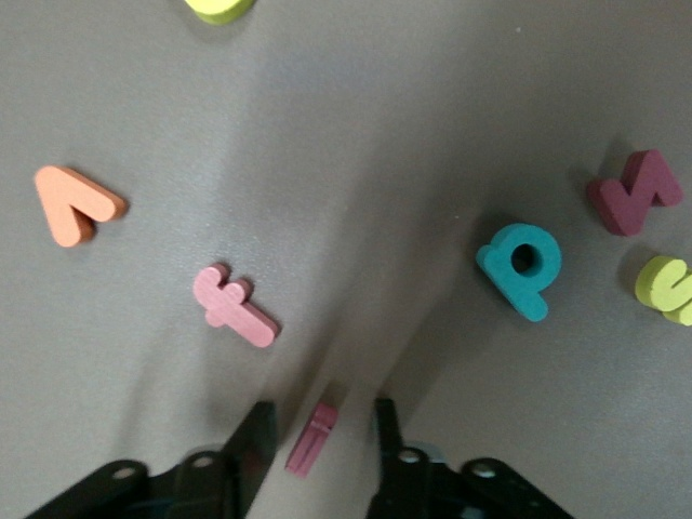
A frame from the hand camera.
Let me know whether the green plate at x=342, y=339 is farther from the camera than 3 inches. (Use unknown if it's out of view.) unknown
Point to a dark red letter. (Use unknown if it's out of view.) x=636, y=191
